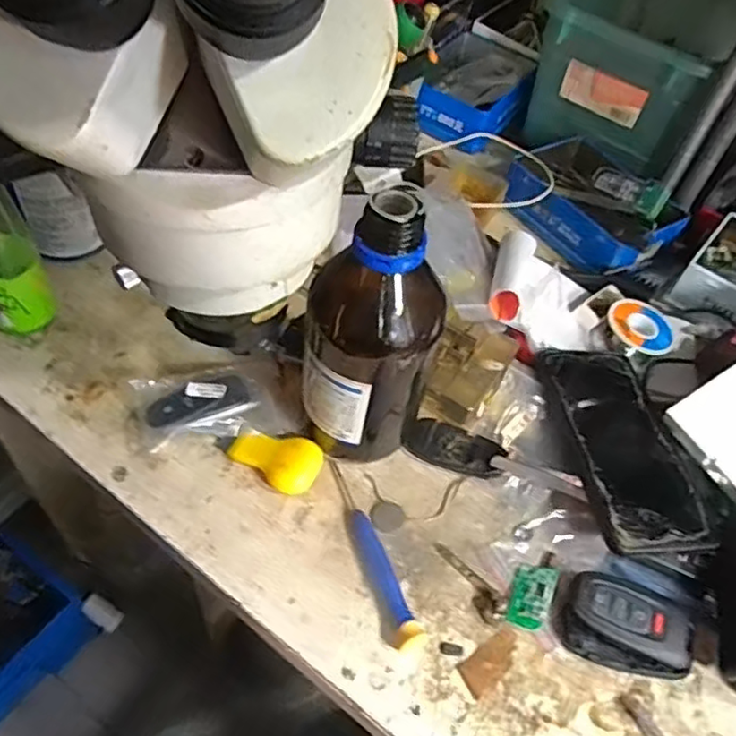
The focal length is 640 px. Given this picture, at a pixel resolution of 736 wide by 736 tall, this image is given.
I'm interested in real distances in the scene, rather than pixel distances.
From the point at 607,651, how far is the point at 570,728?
0.151ft

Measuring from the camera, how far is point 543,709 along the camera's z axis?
13.64 inches

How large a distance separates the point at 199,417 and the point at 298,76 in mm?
279

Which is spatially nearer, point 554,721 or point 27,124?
point 27,124

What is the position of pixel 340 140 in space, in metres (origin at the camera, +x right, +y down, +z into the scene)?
(-0.008, -0.065, 0.182)

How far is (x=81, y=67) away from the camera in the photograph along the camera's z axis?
0.166 metres

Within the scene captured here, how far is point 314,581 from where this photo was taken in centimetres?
37.6

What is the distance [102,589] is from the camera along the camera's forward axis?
104.3cm

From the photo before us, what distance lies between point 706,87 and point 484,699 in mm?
493

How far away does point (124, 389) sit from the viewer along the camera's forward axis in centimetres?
44.0

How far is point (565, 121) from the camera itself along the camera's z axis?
62.7cm

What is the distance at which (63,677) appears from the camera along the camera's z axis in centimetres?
96.2

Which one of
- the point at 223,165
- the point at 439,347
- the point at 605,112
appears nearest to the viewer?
the point at 223,165

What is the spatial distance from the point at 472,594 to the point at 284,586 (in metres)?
0.111

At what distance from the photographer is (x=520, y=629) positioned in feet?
1.212

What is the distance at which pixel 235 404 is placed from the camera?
0.421 m

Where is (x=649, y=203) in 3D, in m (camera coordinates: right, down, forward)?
(0.248, -0.145, 0.563)

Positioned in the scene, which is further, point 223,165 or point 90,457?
point 90,457

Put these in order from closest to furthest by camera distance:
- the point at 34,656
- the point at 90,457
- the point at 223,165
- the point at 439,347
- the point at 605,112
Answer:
the point at 223,165 → the point at 90,457 → the point at 439,347 → the point at 605,112 → the point at 34,656

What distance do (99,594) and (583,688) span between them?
2.906ft

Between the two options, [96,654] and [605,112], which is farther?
[96,654]

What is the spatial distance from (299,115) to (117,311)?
34.7 centimetres

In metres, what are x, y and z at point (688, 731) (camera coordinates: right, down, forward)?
(0.175, 0.198, 0.349)
